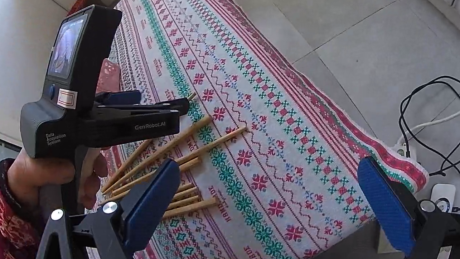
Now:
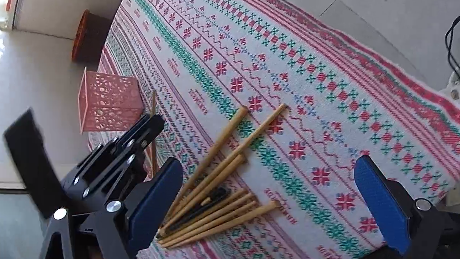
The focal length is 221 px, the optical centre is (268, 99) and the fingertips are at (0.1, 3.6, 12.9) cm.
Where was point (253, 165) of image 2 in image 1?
[204, 164]
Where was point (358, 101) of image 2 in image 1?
[302, 128]
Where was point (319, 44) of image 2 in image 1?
[282, 79]
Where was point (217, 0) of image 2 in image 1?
[212, 23]
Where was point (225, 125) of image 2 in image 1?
[188, 126]
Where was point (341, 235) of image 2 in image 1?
[268, 239]
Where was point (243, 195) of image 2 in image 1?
[189, 188]
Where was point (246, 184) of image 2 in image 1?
[194, 179]
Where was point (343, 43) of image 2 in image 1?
[302, 83]
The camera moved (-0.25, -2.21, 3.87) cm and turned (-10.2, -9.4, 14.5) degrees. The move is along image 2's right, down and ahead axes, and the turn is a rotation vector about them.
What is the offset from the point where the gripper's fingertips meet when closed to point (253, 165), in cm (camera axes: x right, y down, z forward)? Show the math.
In image 1: (204, 164)
Lens distortion: too large to triangulate
Depth ≈ 19.6 cm
Right of the camera ≈ -1.4 cm
Down from the camera ≈ 6.1 cm
From the fingertips = (right, down, depth) - fingertips = (-1.4, 6.1, 19.6) - (0.1, 3.6, 12.9) = (-1.5, 2.5, 6.7) cm
If I closed now, would that point be between the fingertips? no
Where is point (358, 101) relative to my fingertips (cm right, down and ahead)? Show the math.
In image 1: (302, 128)
Lens distortion: small
Without the rotation = (302, 128) rotated by (10.2, 9.4, -14.5) degrees = (341, 75)
Disparity in y = 75 - 101 = -26 px
Pixels from centre = 75 - 99 = -24 px
Depth = (focal length × move down - pixels from centre × move ahead) / disparity = (221 × (-2.21) - (-24) × 3.87) / (-26) = (-488.41 - (-92.88)) / (-26) = -395.53 / (-26) = 15.2 cm
Right of the camera ≈ 6.6 cm
Down from the camera ≈ 0.2 cm
From the fingertips = (right, down, depth) - fingertips = (6.6, 0.2, 15.2) - (0.1, 3.6, 12.9) = (6.5, -3.4, 2.3) cm
If I closed now, would that point be between the fingertips? no
